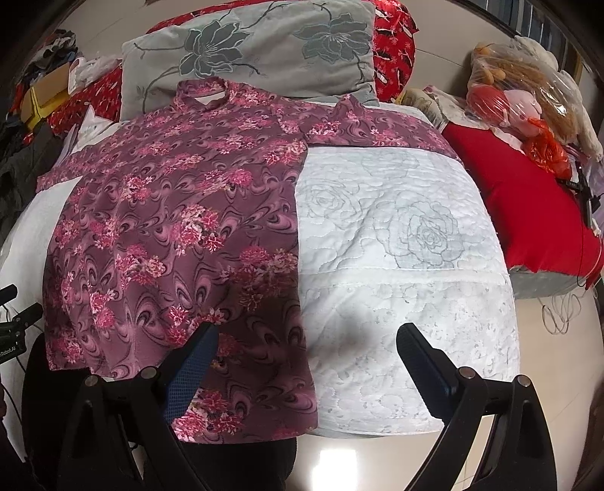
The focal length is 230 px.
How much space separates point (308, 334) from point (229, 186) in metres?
0.17

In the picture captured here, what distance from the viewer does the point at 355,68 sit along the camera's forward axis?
13.03 inches

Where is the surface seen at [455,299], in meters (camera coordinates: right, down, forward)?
(0.149, 0.041, 0.194)

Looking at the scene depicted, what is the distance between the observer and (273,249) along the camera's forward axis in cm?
20.3

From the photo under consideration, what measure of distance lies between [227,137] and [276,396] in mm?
319

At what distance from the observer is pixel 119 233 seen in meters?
0.19

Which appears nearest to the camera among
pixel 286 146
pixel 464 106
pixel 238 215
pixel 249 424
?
pixel 249 424

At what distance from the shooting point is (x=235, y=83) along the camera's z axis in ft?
1.08

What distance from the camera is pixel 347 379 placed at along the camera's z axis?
0.17m

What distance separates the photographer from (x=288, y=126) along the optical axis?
307mm

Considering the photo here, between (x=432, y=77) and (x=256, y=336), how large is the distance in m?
0.99

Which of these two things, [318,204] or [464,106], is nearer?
[318,204]

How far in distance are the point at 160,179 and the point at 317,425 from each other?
311 mm

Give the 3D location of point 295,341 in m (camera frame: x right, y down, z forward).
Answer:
(-0.008, 0.065, 0.174)

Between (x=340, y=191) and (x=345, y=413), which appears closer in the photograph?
(x=345, y=413)

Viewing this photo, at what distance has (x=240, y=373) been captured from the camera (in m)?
0.16

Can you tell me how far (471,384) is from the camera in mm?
56

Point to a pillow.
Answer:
(264,49)
